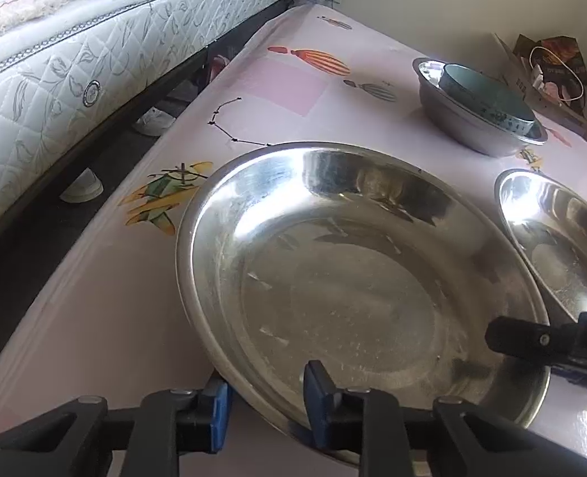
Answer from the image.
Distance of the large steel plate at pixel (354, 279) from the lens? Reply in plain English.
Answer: Roughly 8in from the viewpoint.
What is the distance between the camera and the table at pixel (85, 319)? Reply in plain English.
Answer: The camera is 7in from the table at pixel (85, 319).
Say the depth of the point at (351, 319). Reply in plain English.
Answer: The point at (351, 319) sits about 8in away.
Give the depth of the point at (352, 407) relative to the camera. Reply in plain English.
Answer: That's 4in.
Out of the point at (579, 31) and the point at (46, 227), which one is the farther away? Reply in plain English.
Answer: The point at (579, 31) is the farther one.
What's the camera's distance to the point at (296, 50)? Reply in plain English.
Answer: Depth: 18in.
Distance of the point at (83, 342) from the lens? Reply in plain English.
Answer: 6in, roughly.
